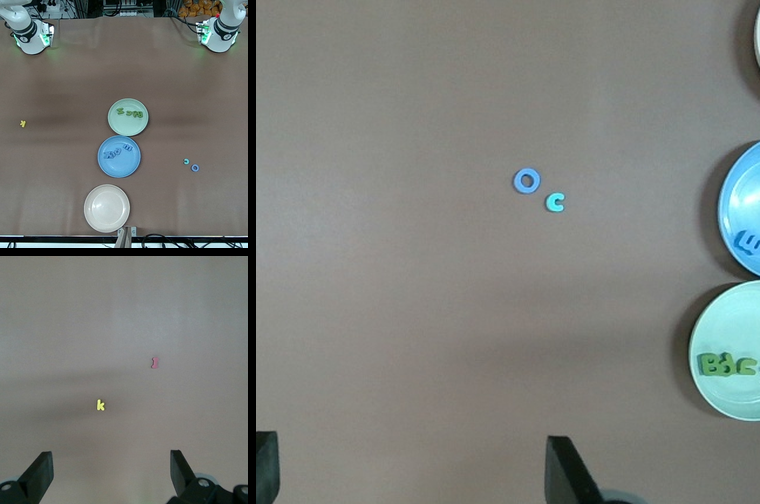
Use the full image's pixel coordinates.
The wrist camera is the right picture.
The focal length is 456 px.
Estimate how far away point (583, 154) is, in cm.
61.5
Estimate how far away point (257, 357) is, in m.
0.61
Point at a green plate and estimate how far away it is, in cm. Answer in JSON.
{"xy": [754, 349], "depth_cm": 64.9}
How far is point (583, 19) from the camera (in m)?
0.60
